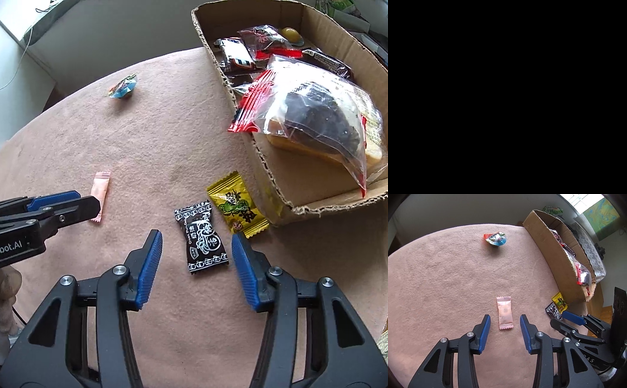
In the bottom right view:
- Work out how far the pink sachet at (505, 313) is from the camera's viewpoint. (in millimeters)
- ~135 mm
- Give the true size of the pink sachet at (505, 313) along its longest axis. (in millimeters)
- ~50 mm
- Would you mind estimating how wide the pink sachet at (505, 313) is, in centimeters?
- ~2.0 cm
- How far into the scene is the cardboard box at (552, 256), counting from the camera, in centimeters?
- ~17.2 cm
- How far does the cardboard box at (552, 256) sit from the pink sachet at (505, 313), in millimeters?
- ~155 mm
